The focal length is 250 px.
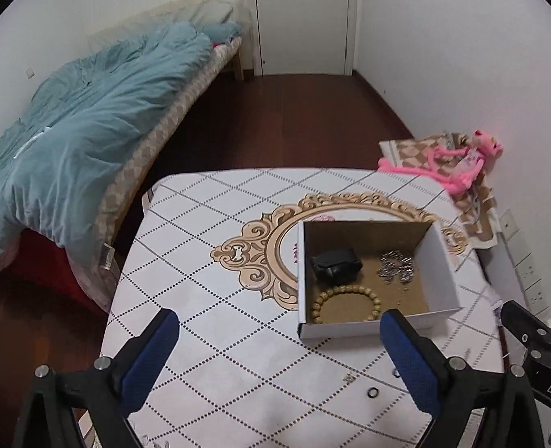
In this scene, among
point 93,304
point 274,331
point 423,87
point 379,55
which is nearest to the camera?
point 274,331

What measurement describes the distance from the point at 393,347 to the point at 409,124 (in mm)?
1500

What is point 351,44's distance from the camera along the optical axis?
1787mm

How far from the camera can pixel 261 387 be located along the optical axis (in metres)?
0.232

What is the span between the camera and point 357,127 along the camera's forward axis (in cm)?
139.4

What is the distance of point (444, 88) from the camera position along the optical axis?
0.805 meters

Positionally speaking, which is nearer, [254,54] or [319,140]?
[319,140]

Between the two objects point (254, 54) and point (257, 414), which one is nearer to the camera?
point (257, 414)

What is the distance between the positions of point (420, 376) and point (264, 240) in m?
0.302

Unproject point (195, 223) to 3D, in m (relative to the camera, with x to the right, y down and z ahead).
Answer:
(-0.127, -0.002, 0.383)

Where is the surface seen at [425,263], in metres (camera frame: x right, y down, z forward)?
(0.204, 0.052, 0.293)

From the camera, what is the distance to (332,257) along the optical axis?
0.271m

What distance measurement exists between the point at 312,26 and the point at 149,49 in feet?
4.533

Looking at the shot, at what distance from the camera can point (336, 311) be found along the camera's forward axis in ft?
0.924

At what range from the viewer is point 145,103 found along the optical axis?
547 mm

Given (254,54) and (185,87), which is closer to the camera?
(185,87)

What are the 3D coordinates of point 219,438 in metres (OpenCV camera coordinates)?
(-0.062, 0.232, 0.191)

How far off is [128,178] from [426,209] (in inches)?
25.07

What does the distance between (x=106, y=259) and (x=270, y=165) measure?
2.920 ft

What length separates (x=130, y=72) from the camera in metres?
0.669

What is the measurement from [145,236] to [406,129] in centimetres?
146.8

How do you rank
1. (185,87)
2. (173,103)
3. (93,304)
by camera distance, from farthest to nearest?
1. (185,87)
2. (173,103)
3. (93,304)

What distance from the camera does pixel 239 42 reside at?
4.994ft
